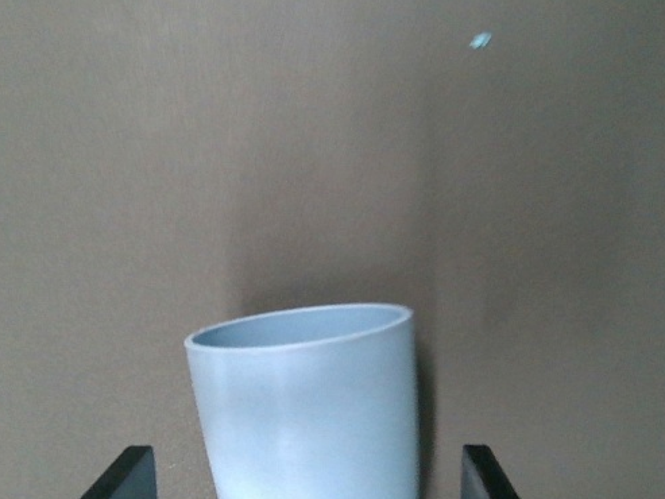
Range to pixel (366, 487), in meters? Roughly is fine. roughly 0.16 meters
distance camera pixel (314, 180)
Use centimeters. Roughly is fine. roughly 23 centimeters
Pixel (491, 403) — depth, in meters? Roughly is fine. roughly 0.22 meters
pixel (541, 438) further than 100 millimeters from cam yes
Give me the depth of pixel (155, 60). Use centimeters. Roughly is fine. roughly 23 centimeters
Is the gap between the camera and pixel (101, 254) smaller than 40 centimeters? yes
